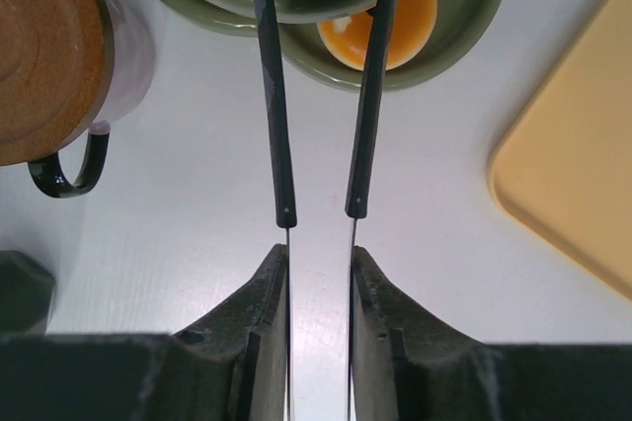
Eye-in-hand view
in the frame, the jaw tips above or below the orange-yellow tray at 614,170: Below.
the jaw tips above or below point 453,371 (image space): Above.
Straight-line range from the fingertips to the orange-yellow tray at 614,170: 10.3 inches.
